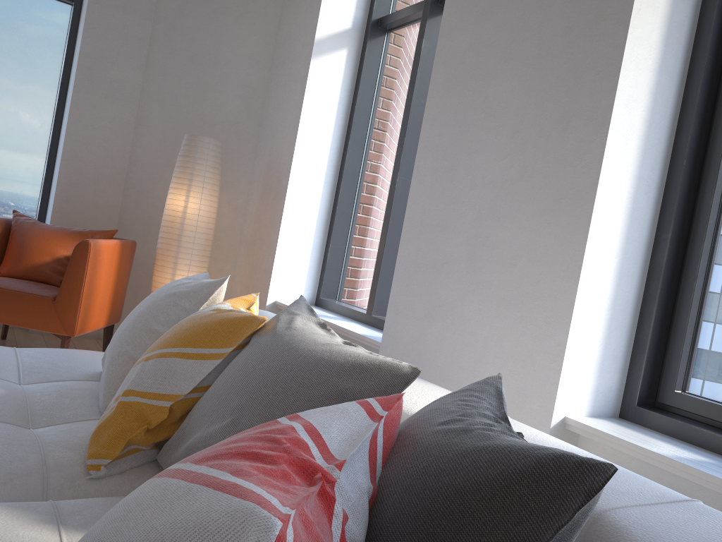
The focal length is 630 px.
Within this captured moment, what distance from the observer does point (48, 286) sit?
11.8 ft

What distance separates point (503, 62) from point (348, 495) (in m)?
2.12

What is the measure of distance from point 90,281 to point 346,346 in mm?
2652

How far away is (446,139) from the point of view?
264 centimetres

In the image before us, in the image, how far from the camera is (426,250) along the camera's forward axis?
2646 mm

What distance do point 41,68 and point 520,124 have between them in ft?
13.0

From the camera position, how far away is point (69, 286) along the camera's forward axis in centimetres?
339

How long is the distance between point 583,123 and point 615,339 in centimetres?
73

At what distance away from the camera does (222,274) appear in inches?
177

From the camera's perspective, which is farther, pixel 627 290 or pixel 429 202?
pixel 429 202

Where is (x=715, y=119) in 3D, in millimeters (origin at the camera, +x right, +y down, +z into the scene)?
(1194, -510, 2107)

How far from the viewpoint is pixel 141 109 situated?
4654 mm

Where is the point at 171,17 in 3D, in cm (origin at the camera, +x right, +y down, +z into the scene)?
(-140, -186, 461)

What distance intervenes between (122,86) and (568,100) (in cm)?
357

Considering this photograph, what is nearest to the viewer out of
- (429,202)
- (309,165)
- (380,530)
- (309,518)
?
(309,518)

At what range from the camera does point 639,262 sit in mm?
2121

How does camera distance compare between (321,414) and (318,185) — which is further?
(318,185)

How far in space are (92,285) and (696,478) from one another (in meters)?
3.04

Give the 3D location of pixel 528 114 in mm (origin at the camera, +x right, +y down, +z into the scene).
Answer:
(605, -564, 2257)

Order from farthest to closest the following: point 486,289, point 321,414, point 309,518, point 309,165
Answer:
1. point 309,165
2. point 486,289
3. point 321,414
4. point 309,518

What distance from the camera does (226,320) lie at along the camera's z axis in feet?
4.77

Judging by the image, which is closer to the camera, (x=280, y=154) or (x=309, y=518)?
(x=309, y=518)

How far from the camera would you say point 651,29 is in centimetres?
200
